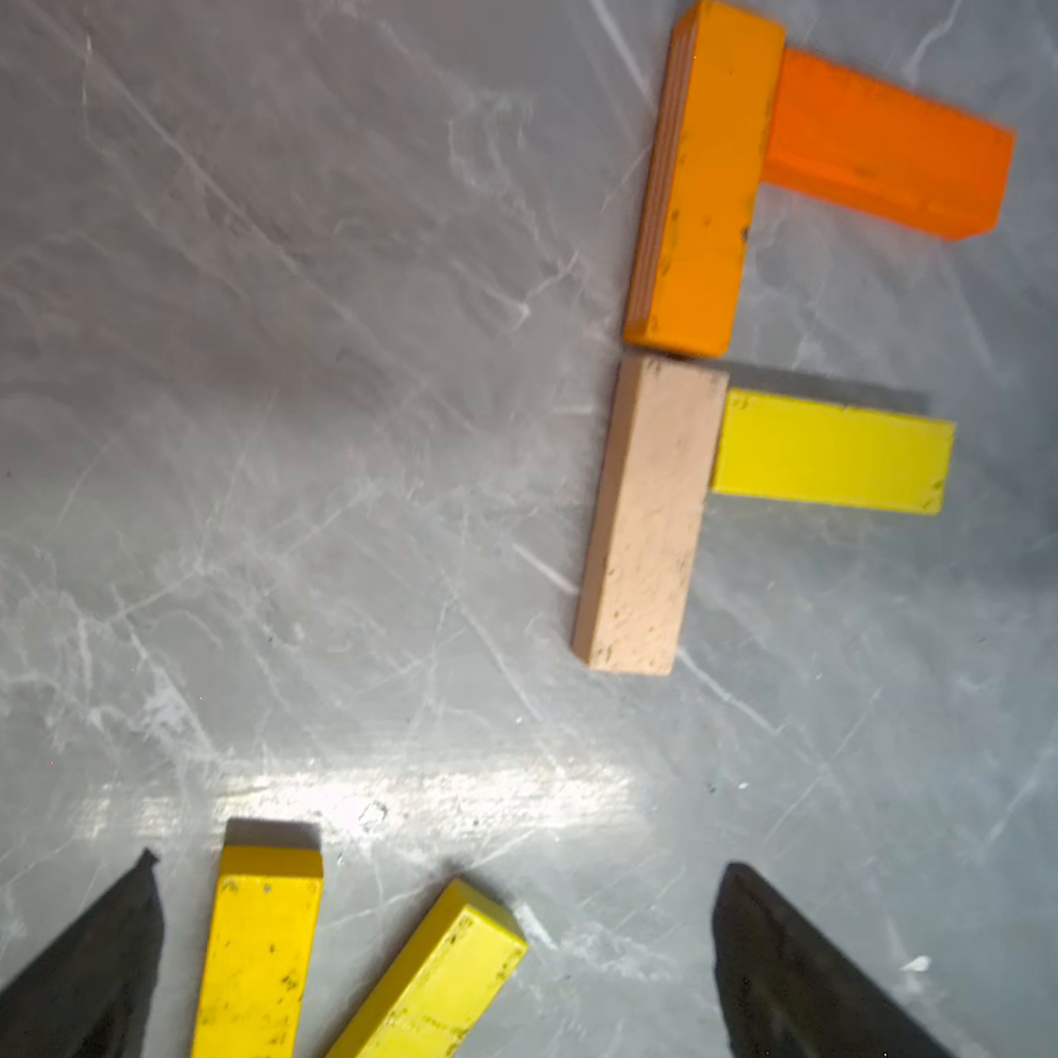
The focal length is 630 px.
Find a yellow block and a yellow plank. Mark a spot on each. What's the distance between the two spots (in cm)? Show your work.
Yellow block: at (453, 966), depth ~ 19.8 cm
Yellow plank: at (265, 907), depth ~ 18.1 cm
Offset in the image plane ~ 6.0 cm
Depth offset = 19.8 - 18.1 = 1.7 cm
Straight-line distance = sqrt(offset in the image plane**2 + depth offset**2) = sqrt(6.0**2 + 1.7**2) = 6.2 cm
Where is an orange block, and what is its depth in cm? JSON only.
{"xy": [867, 147], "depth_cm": 19.0}
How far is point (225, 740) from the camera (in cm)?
18.5
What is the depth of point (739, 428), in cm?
19.2
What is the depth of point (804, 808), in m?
0.237
